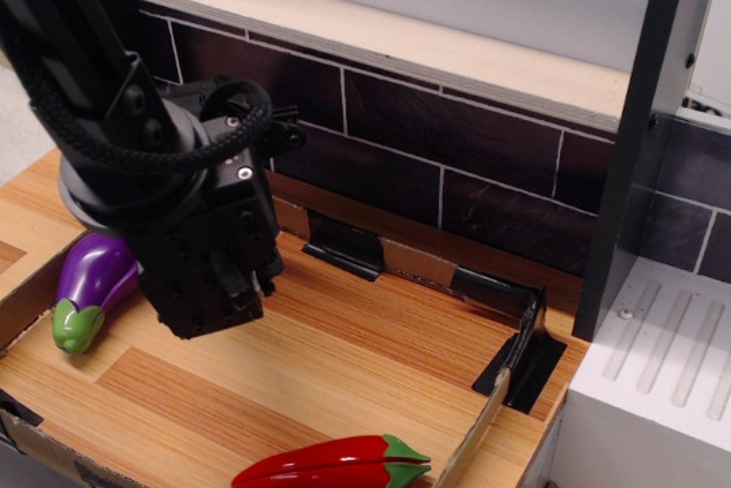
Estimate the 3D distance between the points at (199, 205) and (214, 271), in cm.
3.8
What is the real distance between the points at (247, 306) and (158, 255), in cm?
5.3
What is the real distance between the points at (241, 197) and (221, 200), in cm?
0.6
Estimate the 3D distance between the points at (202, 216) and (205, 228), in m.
0.006
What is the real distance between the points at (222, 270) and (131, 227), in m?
0.045
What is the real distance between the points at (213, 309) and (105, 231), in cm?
6.6
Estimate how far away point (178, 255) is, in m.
0.270
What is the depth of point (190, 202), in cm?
24.6
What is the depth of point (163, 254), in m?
0.267
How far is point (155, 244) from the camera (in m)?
0.262
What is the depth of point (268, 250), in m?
0.280
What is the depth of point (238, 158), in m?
0.259
